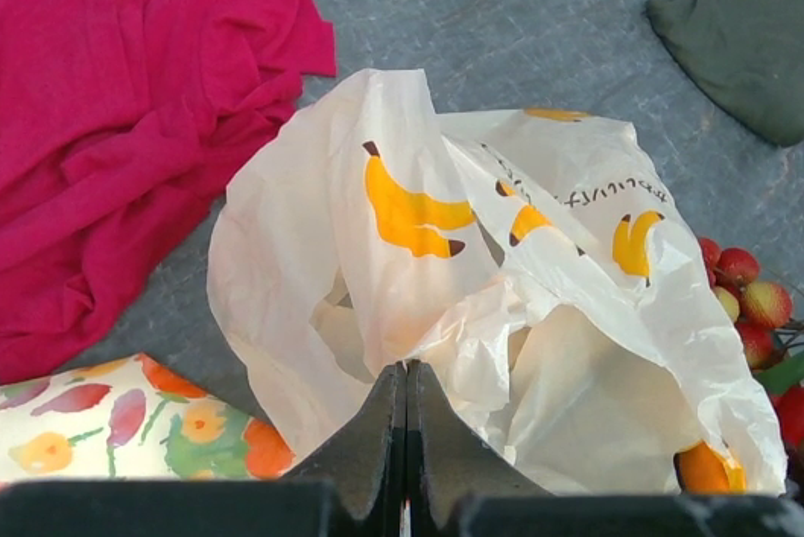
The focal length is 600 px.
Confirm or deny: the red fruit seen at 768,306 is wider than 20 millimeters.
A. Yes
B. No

A. Yes

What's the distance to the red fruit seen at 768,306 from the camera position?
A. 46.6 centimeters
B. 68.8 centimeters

A. 46.6 centimeters

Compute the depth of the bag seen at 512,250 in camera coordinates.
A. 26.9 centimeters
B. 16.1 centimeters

A. 26.9 centimeters

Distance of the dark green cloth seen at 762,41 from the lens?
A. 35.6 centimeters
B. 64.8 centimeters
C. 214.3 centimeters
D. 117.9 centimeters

B. 64.8 centimeters

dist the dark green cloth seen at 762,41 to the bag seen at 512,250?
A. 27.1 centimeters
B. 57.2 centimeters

B. 57.2 centimeters

